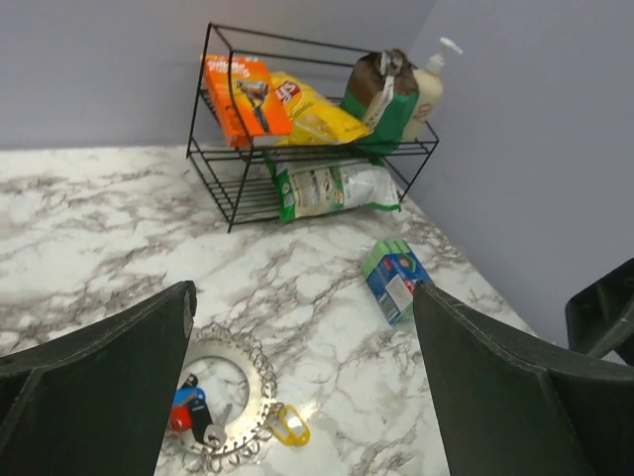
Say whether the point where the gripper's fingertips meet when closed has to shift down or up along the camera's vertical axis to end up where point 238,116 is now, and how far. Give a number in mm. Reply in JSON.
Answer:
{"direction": "up", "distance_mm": 195}

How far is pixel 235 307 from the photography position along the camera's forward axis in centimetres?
54.3

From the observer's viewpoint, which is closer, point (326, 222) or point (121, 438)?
point (121, 438)

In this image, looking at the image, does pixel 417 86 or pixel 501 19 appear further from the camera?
pixel 501 19

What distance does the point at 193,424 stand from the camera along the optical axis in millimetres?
410

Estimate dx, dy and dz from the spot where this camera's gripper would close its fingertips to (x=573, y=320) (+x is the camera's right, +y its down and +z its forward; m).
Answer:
(0.168, 0.031, 0.096)

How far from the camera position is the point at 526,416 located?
0.069m

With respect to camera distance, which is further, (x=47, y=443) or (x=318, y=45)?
(x=318, y=45)

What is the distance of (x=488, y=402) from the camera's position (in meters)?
0.085

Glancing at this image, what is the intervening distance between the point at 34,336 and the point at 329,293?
389 millimetres

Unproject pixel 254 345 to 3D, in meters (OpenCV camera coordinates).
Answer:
(-0.087, 0.136, 0.514)

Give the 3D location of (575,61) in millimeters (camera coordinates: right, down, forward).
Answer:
(438, -309, 658)

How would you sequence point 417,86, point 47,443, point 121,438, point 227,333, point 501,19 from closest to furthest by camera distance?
point 47,443, point 121,438, point 227,333, point 417,86, point 501,19

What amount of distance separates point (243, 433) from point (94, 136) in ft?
1.746

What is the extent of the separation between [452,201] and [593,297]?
2.168ft

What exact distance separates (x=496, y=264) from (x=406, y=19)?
0.553m

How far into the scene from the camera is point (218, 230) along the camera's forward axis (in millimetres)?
629

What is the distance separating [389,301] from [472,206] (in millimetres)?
359

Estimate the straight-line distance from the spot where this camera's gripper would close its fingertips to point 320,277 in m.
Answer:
0.495

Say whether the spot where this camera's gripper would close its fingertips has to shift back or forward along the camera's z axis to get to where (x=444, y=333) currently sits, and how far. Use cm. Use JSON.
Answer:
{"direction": "back", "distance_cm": 3.5}

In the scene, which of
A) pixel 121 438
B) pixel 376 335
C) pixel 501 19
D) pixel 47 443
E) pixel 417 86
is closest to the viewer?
pixel 47 443

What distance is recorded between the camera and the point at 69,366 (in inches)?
2.94

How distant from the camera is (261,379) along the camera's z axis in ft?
1.595

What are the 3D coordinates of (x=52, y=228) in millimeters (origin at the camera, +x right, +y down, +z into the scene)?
(-362, -19, 520)

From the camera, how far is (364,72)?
63.4cm

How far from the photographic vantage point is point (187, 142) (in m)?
0.747

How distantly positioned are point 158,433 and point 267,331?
0.426 metres
